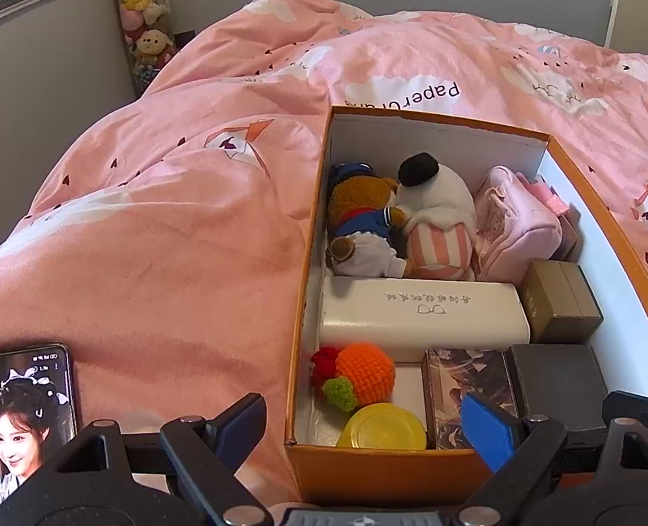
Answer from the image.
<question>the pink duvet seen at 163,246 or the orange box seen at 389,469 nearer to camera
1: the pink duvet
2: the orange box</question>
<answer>2</answer>
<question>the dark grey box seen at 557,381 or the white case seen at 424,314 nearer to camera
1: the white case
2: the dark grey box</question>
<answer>2</answer>
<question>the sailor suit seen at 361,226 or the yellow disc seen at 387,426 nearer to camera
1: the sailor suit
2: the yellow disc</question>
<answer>2</answer>
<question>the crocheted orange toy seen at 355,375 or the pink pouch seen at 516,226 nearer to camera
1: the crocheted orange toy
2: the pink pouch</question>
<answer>1</answer>
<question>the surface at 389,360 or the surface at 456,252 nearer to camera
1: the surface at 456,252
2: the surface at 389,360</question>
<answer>2</answer>
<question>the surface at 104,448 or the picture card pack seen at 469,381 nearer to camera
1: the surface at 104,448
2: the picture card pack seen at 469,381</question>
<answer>1</answer>
